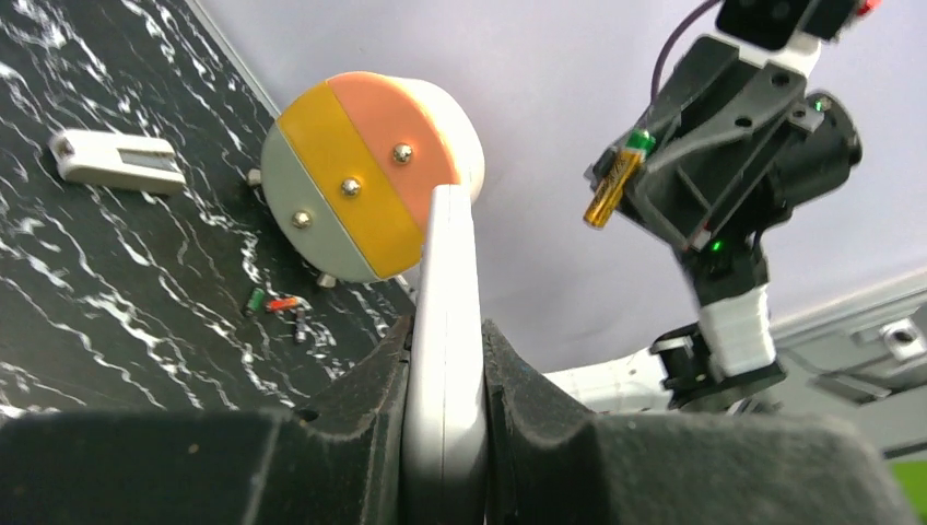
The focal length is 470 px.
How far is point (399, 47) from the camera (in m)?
0.700
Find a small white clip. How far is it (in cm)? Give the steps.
Pixel: (107, 159)
Edge pixels: (114, 187), (121, 135)
Apparent span = √((121 - 114)² + (187 - 135)²) = 52 px
Actual span ≈ 4.9 cm
Distance from the camera = focal length × actual span / apparent span = 470 × 4.9 / 52 = 44.3 cm
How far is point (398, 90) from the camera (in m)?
0.496
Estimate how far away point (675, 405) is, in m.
0.553
